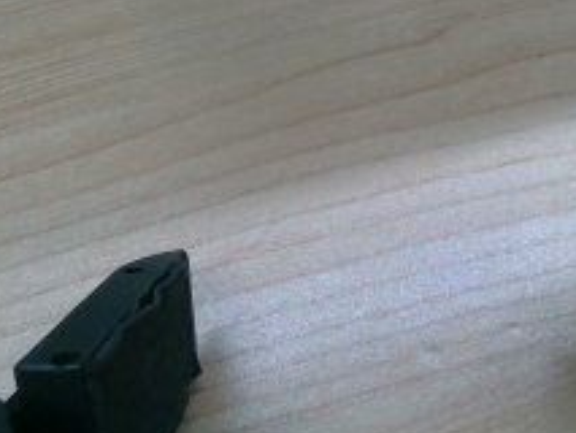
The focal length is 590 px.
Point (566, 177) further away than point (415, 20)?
No.
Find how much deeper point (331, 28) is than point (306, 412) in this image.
0.052 m.
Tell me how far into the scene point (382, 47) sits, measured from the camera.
0.147 m.
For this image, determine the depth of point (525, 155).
0.126 m.
